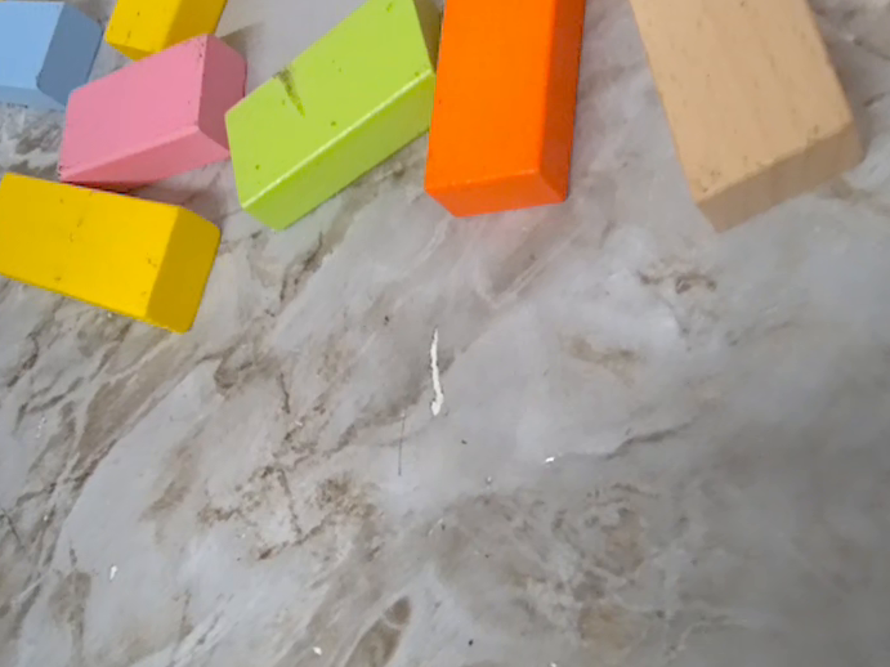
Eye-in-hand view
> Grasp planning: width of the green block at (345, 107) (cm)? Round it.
About 3 cm.
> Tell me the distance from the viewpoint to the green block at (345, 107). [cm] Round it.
It's roughly 21 cm from the lens.
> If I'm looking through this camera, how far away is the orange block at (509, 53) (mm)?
It's roughly 184 mm from the lens.
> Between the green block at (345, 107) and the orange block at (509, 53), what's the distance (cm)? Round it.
roughly 4 cm
